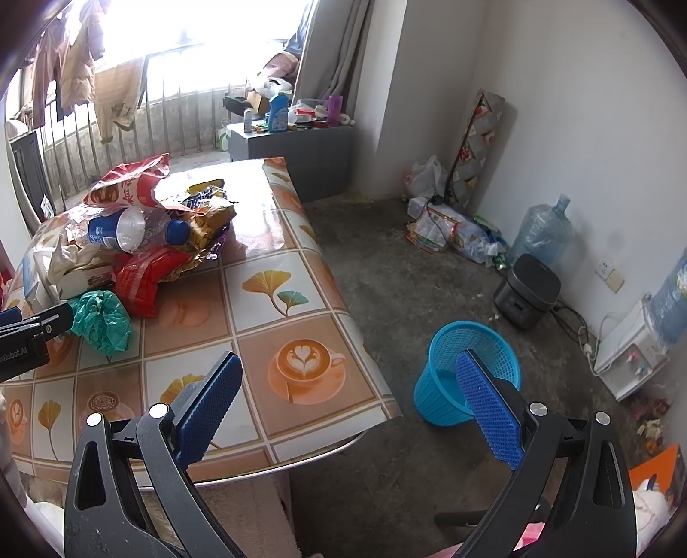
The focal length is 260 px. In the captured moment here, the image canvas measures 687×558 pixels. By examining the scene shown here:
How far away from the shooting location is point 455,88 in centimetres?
113.5

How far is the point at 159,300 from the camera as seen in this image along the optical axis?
22.5cm

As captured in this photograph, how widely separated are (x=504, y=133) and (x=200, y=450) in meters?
1.654

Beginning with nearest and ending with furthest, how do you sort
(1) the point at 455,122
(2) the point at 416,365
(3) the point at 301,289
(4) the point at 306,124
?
(3) the point at 301,289 < (2) the point at 416,365 < (4) the point at 306,124 < (1) the point at 455,122

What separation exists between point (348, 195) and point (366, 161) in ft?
0.750

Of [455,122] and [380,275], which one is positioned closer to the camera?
[380,275]

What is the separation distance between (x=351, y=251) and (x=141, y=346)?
37.46 inches

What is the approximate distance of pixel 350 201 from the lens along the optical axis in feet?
4.665

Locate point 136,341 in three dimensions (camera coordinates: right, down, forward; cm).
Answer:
(-20.5, 5.7, 18.6)

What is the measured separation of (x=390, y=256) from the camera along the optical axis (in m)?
1.112

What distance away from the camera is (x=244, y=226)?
330 millimetres

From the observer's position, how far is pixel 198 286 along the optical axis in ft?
0.808

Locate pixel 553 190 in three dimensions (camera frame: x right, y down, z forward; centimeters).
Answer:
(104.2, -46.9, 100.4)

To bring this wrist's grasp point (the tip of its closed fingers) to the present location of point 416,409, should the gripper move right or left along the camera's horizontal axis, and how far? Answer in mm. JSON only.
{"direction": "right", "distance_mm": 179}

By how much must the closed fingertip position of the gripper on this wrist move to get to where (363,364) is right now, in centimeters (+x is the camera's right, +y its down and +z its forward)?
(0.9, 3.2, 8.4)

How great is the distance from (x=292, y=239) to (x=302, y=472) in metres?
0.536

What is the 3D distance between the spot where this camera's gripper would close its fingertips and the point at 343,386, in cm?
8.0

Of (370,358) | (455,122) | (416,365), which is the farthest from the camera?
(455,122)

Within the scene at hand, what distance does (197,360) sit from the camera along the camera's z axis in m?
0.189

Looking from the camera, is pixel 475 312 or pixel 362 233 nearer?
pixel 475 312

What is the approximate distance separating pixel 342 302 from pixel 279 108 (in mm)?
1032

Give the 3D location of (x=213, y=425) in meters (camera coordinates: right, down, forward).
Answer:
(-0.049, 0.051, 0.074)

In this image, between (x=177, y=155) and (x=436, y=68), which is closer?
(x=436, y=68)

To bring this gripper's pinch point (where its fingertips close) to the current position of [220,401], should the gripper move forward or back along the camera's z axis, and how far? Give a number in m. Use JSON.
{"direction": "back", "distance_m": 0.047}

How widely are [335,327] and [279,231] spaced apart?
0.162 metres

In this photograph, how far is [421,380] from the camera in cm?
60.9

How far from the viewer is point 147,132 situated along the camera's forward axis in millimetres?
1461
